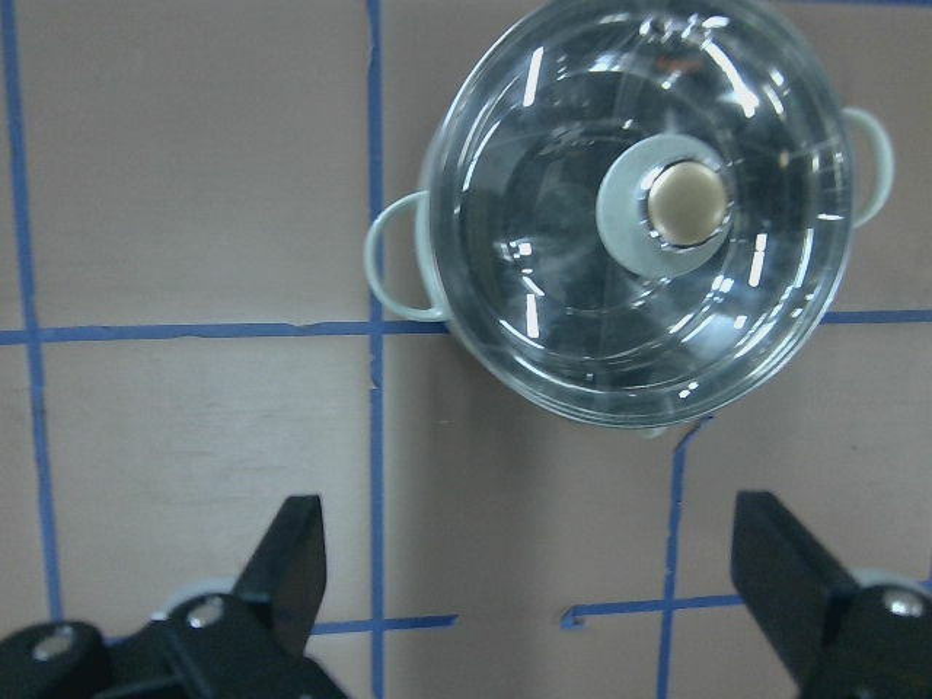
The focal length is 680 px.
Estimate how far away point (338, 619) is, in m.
0.535
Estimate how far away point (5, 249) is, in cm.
46.1
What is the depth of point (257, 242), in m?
0.478
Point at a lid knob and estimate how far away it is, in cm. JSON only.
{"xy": [688, 204], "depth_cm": 30.8}
